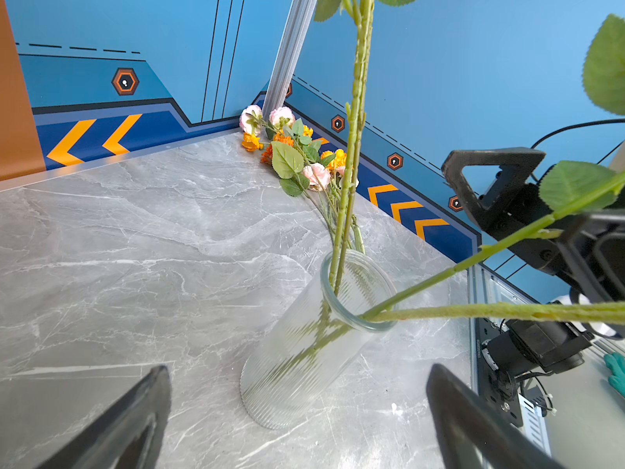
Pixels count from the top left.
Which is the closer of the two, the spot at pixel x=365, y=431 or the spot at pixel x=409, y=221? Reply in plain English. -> Comparing the spot at pixel x=365, y=431 and the spot at pixel x=409, y=221, the smaller distance from the camera belongs to the spot at pixel x=365, y=431.
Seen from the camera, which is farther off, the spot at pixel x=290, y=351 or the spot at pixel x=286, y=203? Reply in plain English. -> Comparing the spot at pixel x=290, y=351 with the spot at pixel x=286, y=203, the object at greater depth is the spot at pixel x=286, y=203.
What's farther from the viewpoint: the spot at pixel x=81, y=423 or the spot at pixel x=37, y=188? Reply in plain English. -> Of the spot at pixel x=81, y=423 and the spot at pixel x=37, y=188, the one sitting further away is the spot at pixel x=37, y=188.
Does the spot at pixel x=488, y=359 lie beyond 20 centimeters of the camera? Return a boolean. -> true
